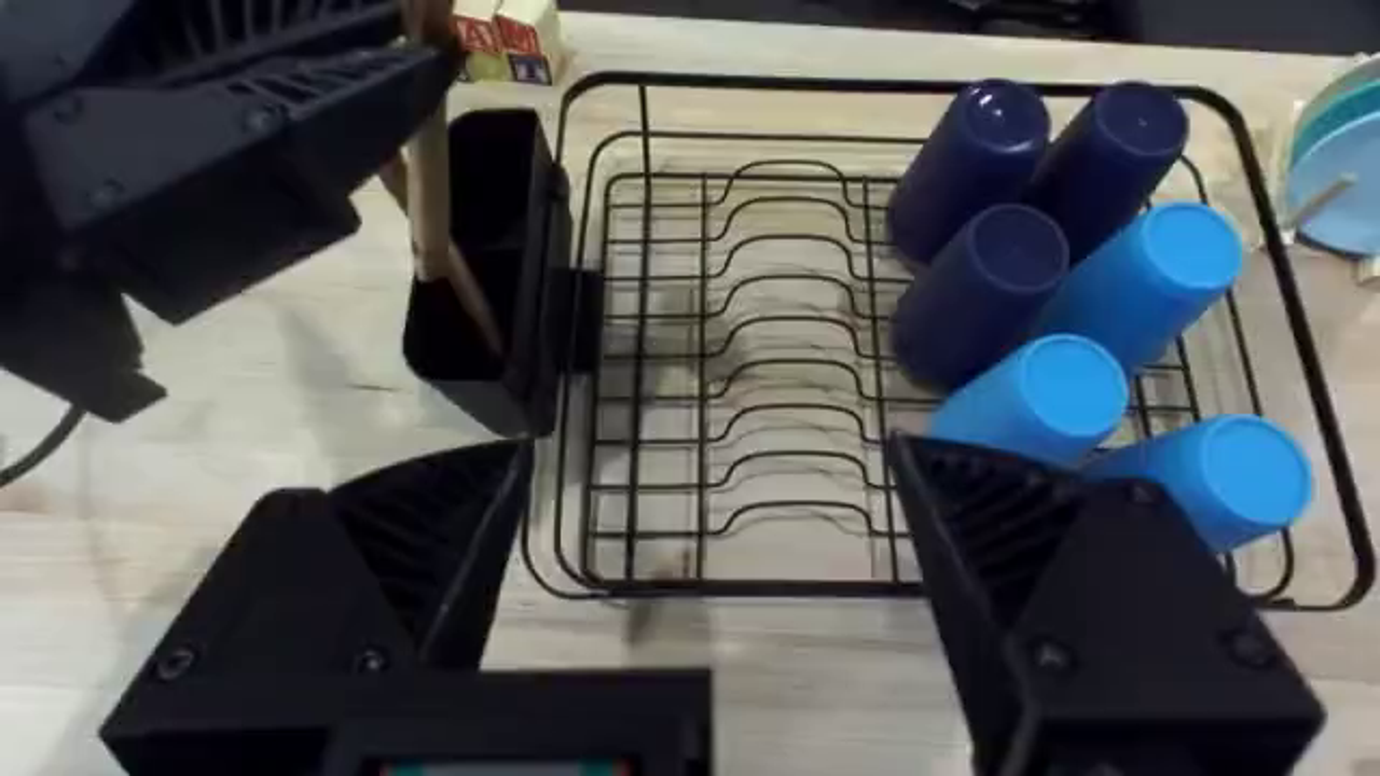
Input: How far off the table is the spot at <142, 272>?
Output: Its height is 0.305 m.
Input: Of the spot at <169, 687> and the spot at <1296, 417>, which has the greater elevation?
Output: The spot at <169, 687> is higher.
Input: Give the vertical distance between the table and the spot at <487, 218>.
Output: Its height is 0.062 m.
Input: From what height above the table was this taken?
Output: The camera is at 0.462 m.
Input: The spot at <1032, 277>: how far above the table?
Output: It's 0.122 m up.
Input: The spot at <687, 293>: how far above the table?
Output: It's 0.000 m up.
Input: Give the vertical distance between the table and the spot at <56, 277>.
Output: It's 0.312 m up.
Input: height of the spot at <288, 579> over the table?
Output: Its height is 0.355 m.
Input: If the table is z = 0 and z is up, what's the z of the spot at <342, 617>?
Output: It's 0.360 m up.
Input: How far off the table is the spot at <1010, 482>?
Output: Its height is 0.337 m.
